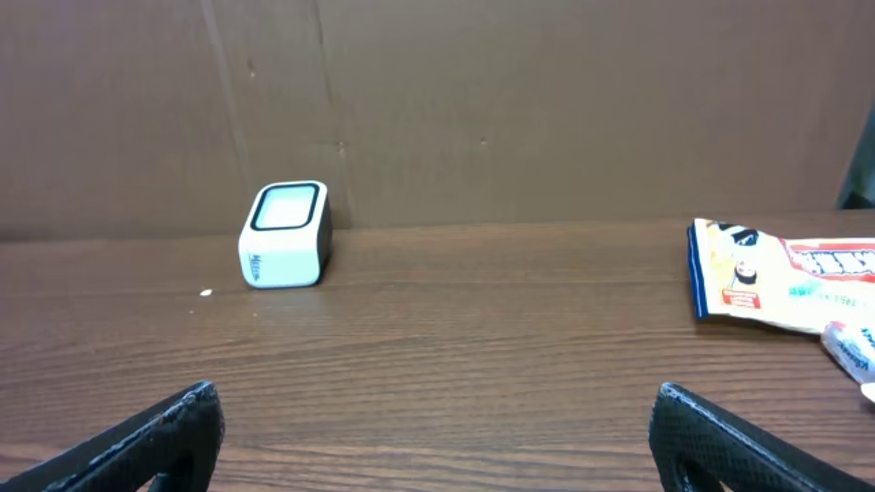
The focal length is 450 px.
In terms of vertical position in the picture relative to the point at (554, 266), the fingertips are further down.
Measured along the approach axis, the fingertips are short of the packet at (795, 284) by 26 cm.
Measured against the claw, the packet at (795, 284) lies right.
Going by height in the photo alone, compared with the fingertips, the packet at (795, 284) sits higher.
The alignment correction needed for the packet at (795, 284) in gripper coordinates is 31 cm to the right and 12 cm down.
